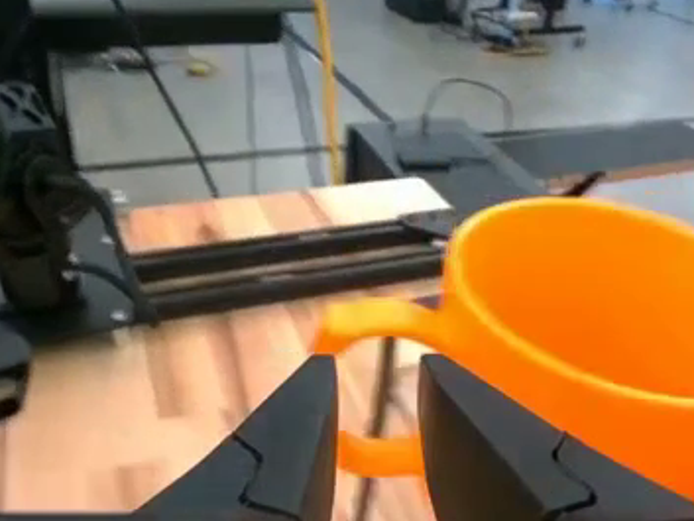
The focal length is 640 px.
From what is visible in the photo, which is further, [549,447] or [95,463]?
[95,463]

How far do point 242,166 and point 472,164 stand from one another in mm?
1646

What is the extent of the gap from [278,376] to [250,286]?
0.092 meters

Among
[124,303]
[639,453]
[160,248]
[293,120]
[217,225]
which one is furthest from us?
[293,120]

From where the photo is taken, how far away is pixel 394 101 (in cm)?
325.9

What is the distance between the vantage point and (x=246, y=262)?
550mm

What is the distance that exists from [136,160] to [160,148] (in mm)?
145

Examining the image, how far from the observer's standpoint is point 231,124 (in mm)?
2993

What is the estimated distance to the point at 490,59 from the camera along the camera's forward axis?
3.978m

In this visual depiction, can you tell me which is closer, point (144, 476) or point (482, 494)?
point (482, 494)

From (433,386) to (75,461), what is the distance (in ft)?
1.154

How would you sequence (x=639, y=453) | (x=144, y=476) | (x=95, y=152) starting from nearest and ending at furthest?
1. (x=639, y=453)
2. (x=144, y=476)
3. (x=95, y=152)

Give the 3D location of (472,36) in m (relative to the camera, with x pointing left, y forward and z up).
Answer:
(-0.859, 4.428, 1.535)

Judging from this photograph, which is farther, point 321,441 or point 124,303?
point 124,303

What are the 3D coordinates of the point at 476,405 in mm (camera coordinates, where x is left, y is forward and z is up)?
(-17, 86, -19)

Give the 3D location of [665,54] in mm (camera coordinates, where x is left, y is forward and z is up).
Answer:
(-2152, 4395, 1396)

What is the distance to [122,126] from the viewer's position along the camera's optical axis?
9.598 feet

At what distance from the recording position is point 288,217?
637 mm

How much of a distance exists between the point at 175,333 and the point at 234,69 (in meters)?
3.371

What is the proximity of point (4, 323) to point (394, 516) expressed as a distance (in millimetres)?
301

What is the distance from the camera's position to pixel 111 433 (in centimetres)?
40.2

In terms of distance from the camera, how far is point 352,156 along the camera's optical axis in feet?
3.956

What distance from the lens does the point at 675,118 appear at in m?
3.387
